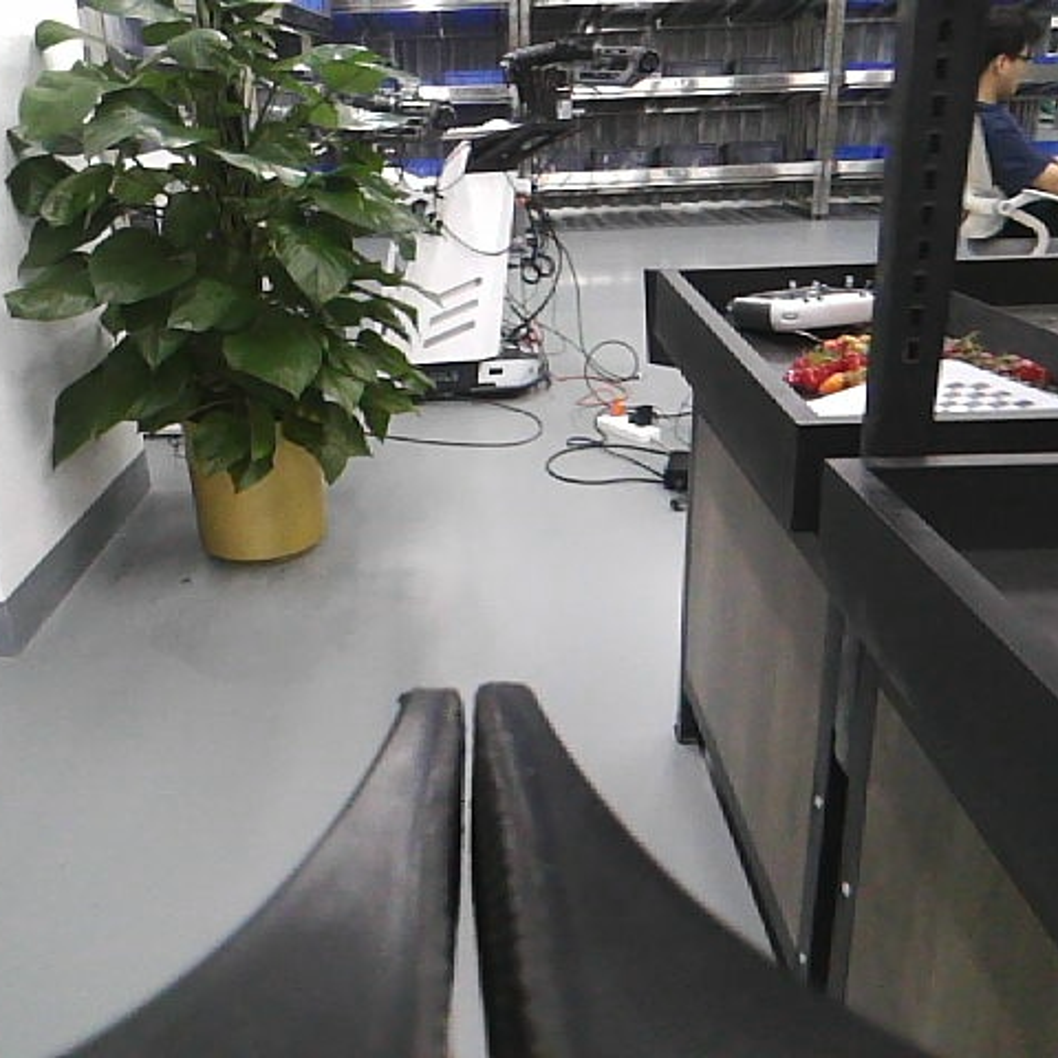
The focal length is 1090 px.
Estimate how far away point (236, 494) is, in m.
2.372
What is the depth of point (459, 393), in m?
3.673
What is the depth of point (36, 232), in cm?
218.2
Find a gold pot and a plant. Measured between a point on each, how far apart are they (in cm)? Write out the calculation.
Gold pot: at (276, 519), depth ~ 241.9 cm
Plant: at (192, 177), depth ~ 217.5 cm
Difference in the image plane ~ 69.6 cm
Depth difference = 241.9 - 217.5 = 24.4 cm
Straight-line distance = sqrt(difference in the image plane**2 + depth difference**2) = sqrt(69.6**2 + 24.4**2) = 73.8 cm
